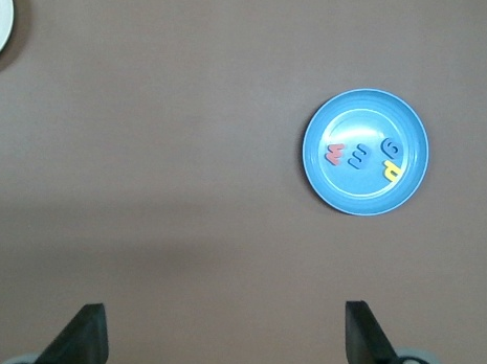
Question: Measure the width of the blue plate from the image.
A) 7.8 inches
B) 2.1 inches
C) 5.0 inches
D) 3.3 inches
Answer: A)

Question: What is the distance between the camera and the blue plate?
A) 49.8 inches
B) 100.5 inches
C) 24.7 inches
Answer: C)

